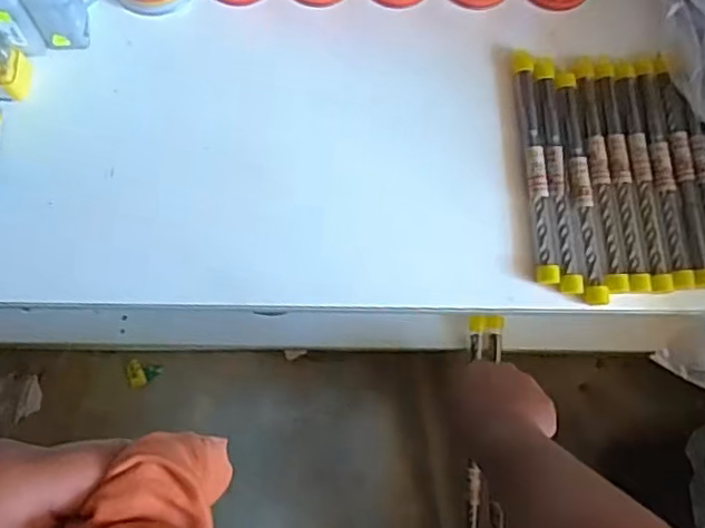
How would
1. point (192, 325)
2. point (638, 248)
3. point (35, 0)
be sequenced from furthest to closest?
point (192, 325), point (638, 248), point (35, 0)

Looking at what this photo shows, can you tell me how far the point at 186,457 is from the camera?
0.770 ft

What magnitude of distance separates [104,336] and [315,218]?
1.123 ft

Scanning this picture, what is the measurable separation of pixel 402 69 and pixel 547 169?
0.412ft

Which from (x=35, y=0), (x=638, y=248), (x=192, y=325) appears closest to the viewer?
(x=35, y=0)

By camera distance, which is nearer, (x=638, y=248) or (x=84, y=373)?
(x=638, y=248)

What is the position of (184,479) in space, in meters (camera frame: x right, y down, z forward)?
(-0.056, 0.072, 0.227)

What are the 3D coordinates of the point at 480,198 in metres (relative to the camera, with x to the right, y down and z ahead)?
(0.086, -0.045, 0.464)

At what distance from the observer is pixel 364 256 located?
1.601 feet

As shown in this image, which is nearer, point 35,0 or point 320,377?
point 35,0

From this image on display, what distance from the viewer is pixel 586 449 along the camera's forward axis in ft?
2.633

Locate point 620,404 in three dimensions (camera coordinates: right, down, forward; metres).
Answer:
(0.299, 0.156, 0.801)

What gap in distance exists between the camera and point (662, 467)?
0.798 metres

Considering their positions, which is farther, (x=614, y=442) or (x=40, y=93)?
(x=614, y=442)

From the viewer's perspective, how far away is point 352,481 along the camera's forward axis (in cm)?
75.0

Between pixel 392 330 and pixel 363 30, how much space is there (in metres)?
0.362

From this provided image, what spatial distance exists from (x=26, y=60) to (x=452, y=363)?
528mm

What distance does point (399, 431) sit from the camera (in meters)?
0.764

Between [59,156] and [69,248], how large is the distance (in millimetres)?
67

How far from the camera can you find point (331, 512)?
2.424ft

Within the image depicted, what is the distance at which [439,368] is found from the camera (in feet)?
2.529

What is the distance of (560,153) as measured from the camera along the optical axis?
45.3cm

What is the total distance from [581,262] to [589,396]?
0.404 metres
